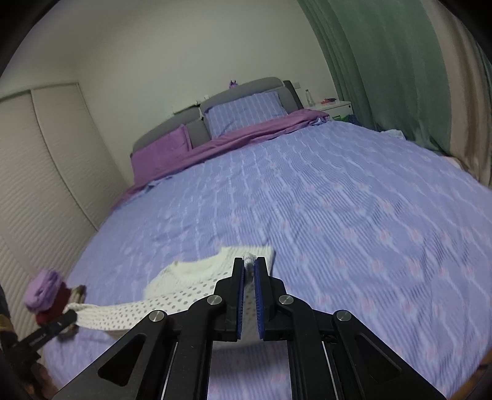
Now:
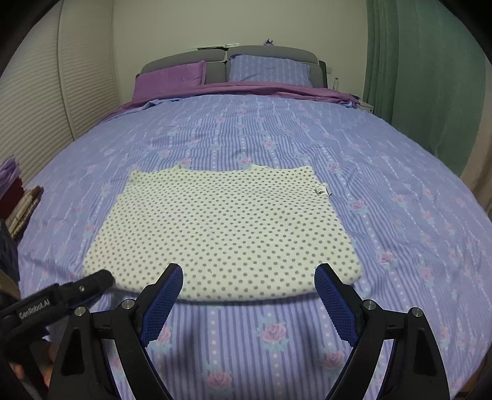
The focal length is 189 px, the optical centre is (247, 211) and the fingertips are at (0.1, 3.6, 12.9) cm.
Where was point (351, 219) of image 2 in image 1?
[296, 273]
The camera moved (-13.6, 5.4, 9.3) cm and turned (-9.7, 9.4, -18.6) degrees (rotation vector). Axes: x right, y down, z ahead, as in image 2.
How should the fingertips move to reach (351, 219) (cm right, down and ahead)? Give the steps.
In image 1: (296, 273)
Lens distortion: too large to triangulate
Depth by eye ≈ 21.6 cm
Right of the camera ≈ 13.3 cm
Down from the camera ≈ 1.0 cm
From the fingertips = (right, down, depth) - fingertips = (13.3, 1.0, 21.6) - (0.1, 3.6, 12.9) = (13.2, -2.6, 8.7) cm
Between the fingers? no
